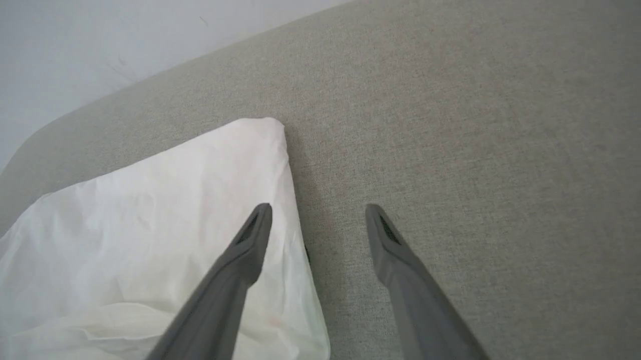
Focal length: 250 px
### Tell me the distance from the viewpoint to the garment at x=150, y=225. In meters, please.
Somewhere near 0.211 m.

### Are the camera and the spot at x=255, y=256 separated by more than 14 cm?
no

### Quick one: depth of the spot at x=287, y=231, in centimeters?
The depth is 15.9 cm.

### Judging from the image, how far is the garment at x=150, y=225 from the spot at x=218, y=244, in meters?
Around 0.080 m, point to point.

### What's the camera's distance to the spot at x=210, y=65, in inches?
About 13.3 in.

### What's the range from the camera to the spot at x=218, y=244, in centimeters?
Estimated at 17.9 cm.

